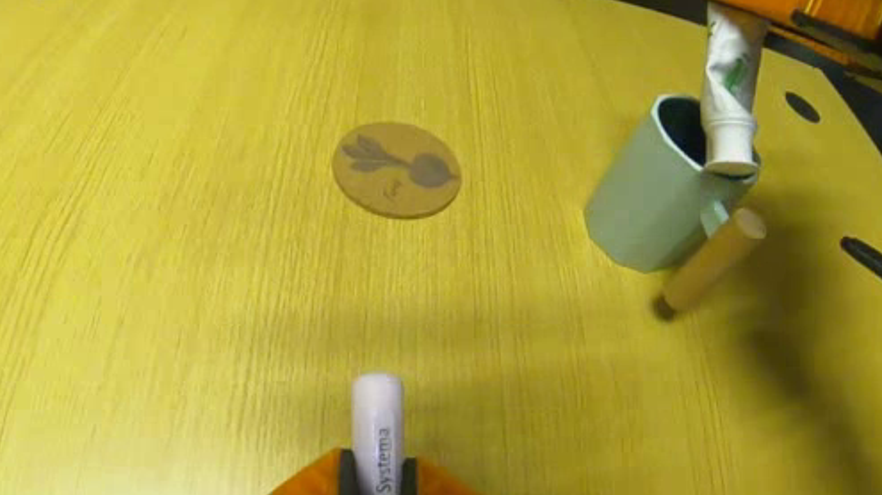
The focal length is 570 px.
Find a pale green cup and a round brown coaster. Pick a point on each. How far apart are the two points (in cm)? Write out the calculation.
Pale green cup: at (656, 191), depth ≈ 27.9 cm
Round brown coaster: at (396, 170), depth ≈ 35.3 cm
Difference in the image plane ≈ 13.9 cm
Depth difference = 35.3 − 27.9 = 7.4 cm
Distance = √(difference in the image plane² + depth difference²) = √(13.9² + 7.4²) = 15.7 cm
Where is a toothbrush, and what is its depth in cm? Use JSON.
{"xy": [376, 442], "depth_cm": 13.8}
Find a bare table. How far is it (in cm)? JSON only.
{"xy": [49, 294], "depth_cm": 25.8}
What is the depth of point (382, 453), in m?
0.136
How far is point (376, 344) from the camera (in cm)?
27.6
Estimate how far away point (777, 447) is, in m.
0.263
